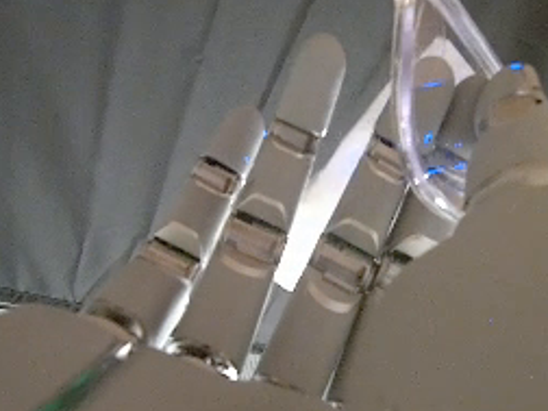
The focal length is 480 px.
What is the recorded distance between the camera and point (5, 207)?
0.706 meters

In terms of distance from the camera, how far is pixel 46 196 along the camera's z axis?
2.293 feet

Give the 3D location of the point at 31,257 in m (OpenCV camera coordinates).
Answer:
(-0.365, 0.078, 0.767)

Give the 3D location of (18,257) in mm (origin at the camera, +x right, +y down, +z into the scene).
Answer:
(-383, 78, 765)

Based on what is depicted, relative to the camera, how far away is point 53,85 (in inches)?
23.68

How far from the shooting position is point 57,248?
2.493ft

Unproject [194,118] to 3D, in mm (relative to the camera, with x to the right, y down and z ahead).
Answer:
(-97, -98, 642)

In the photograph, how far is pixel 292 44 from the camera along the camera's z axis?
0.591m

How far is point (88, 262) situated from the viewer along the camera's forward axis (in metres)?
0.783

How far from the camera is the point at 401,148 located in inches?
4.81

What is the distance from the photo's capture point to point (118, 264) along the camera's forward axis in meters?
0.792

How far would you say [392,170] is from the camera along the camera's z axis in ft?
0.397
